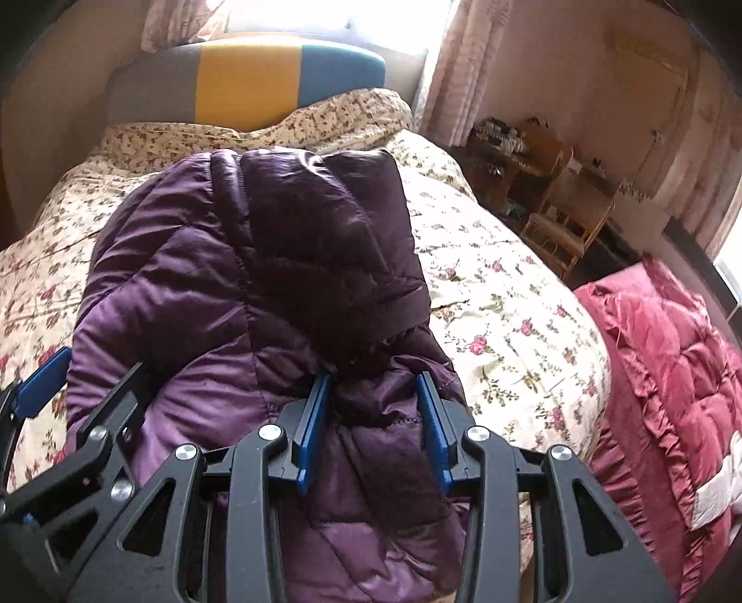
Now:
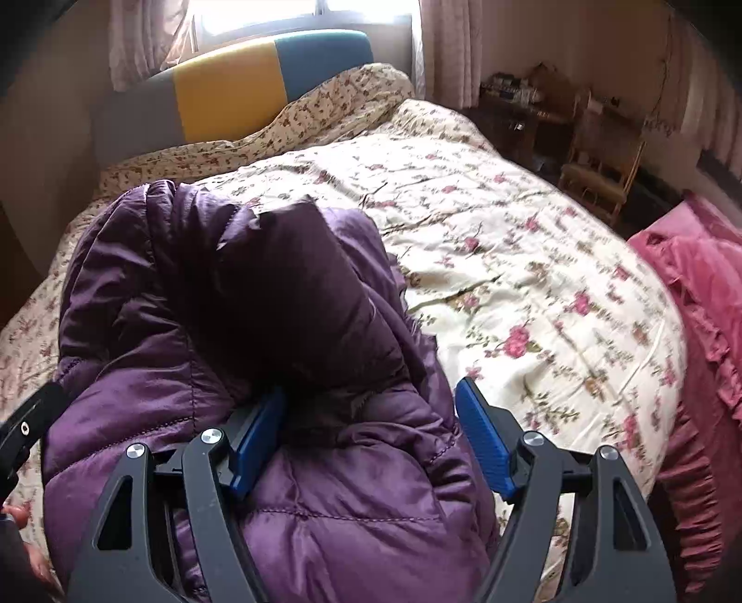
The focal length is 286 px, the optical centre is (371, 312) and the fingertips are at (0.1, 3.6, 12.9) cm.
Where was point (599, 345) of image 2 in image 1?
[536, 357]
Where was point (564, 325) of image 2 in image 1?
[512, 340]
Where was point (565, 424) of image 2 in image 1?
[509, 401]
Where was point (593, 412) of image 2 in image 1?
[529, 398]
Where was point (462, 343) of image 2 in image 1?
[441, 341]
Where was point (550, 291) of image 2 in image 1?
[504, 316]
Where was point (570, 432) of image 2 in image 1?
[513, 407]
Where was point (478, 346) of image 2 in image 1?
[452, 344]
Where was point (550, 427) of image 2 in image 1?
[499, 402]
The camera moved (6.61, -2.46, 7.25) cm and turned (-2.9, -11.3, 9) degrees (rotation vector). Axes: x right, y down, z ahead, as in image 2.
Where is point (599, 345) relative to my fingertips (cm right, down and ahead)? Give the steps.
Match in image 1: (536, 357)
Lens distortion: too large to triangulate
Estimated depth: about 18.9 cm
Right of the camera: about 19.9 cm
Down from the camera: about 2.9 cm
Offset = (right, down, depth) - fingertips = (19.9, 2.9, 18.9) - (0.1, 3.6, 12.9) = (19.8, -0.7, 6.0) cm
If I closed now, would that point be between the fingertips? no
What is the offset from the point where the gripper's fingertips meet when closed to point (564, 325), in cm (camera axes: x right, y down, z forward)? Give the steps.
Match in image 1: (512, 340)
Lens distortion: too large to triangulate
Estimated depth: about 20.6 cm
Right of the camera: about 16.7 cm
Down from the camera: about 1.1 cm
Offset = (right, down, depth) - fingertips = (16.7, 1.1, 20.6) - (0.1, 3.6, 12.9) = (16.6, -2.5, 7.7) cm
If I closed now, would that point be between the fingertips? no
